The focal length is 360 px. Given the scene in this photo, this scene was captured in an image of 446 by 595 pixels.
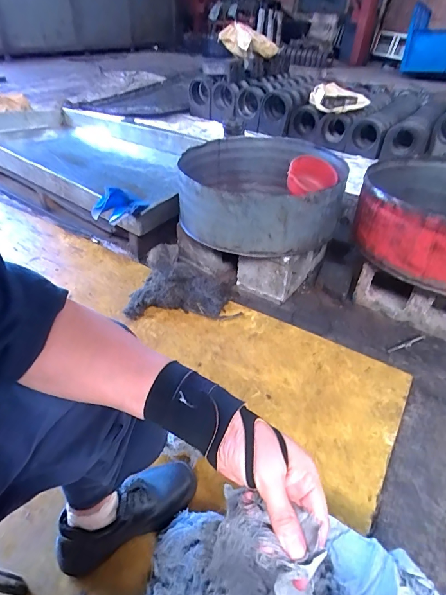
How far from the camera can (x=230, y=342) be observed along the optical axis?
3.511 feet

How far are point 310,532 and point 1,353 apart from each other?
29.3 cm

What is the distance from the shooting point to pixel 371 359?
3.317 ft

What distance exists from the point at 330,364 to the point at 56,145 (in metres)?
2.037

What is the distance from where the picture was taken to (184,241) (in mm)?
1332

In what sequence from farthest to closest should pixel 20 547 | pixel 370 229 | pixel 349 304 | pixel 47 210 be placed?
pixel 47 210, pixel 349 304, pixel 370 229, pixel 20 547

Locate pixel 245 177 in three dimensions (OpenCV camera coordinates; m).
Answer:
(0.091, -0.494, 1.501)

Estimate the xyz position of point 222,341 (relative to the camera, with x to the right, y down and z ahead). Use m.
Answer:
(-0.003, 0.130, 1.078)

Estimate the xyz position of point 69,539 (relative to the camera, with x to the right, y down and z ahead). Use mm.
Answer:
(-257, 406, 610)

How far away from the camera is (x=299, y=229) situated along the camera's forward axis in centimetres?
106.0

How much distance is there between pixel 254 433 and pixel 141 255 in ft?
3.989

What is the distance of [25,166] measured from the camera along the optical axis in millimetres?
1603

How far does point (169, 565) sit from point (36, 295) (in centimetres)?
52.0

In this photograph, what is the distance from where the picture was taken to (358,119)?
241.0 centimetres

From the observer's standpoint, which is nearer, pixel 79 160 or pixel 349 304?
pixel 349 304

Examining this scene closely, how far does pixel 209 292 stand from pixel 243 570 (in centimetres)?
88.7

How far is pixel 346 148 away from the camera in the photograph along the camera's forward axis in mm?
2373

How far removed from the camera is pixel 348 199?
169.9 cm

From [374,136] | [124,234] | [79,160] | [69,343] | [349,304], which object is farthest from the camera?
[374,136]

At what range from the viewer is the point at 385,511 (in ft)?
2.369

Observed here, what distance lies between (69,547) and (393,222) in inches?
39.59

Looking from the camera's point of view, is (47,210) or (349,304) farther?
(47,210)

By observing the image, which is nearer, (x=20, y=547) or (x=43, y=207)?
(x=20, y=547)
